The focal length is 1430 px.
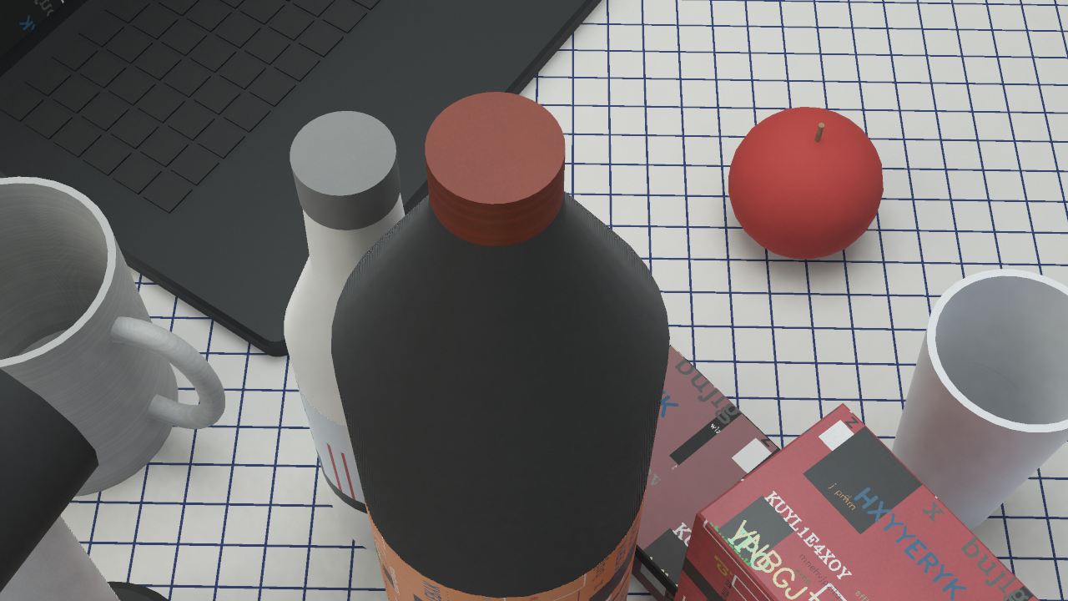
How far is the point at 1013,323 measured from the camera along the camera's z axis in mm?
543

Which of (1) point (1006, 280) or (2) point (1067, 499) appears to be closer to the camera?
(1) point (1006, 280)

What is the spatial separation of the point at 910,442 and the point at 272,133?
0.330 meters

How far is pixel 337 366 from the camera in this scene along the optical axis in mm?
364

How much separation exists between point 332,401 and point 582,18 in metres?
0.327

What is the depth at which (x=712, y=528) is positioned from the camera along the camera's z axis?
1.352ft

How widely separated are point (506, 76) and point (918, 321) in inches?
9.04

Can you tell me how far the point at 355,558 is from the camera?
1.918ft

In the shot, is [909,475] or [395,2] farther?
[395,2]

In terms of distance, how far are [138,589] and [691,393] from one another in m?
0.232

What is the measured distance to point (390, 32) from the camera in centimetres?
71.7

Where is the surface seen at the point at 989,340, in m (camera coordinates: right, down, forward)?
(0.177, 0.016, 0.554)

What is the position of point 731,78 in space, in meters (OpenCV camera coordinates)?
(0.099, -0.111, 0.718)

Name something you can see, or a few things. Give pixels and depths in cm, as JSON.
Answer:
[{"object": "mug", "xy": [102, 343], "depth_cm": 52.9}, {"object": "cup", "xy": [999, 373], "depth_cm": 56.7}]

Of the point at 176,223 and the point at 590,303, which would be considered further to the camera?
the point at 176,223

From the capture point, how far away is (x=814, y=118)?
627mm

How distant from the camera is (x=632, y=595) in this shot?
0.577 meters

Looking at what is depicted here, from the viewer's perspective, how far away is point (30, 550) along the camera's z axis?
389 millimetres
